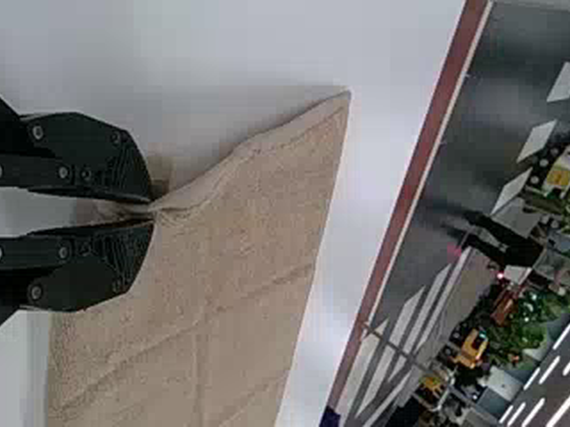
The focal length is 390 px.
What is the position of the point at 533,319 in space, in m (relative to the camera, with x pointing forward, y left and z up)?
(10.118, -6.546, -2.797)

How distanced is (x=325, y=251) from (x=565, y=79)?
6916mm

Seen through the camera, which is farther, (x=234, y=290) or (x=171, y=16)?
(x=234, y=290)

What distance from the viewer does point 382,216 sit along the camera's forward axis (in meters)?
0.559

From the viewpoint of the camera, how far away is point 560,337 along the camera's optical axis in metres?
10.155

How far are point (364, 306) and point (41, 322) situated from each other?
3430 mm

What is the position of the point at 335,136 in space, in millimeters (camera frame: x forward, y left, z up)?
(366, -48, 74)

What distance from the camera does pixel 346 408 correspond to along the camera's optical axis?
15.557 feet

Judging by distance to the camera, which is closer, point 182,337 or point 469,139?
point 182,337

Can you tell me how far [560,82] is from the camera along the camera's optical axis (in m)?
5.454

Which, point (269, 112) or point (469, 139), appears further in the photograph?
point (469, 139)

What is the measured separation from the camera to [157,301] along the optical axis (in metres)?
0.289

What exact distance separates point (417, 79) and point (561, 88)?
6919mm

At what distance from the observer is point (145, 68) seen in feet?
0.681

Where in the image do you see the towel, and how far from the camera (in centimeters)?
[236,241], 32.9 centimeters

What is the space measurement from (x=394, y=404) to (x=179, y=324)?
855.5 cm

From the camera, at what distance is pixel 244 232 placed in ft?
1.086

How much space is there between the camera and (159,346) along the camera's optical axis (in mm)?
312
